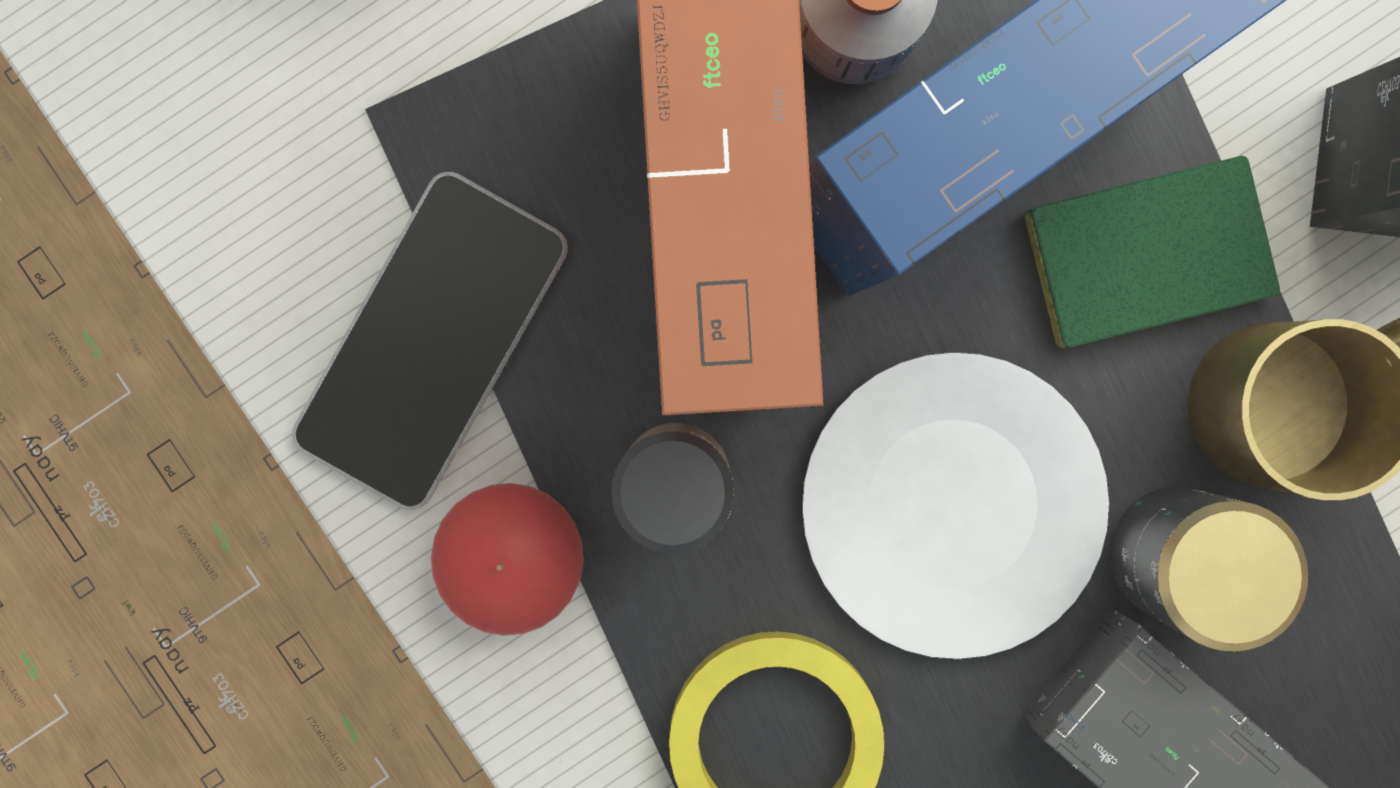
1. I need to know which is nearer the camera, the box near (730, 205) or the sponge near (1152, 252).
The box
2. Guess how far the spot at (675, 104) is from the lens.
75.8 cm
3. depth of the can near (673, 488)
95.5 cm
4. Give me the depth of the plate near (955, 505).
108.5 cm
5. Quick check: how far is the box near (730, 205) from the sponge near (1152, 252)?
36.5 cm
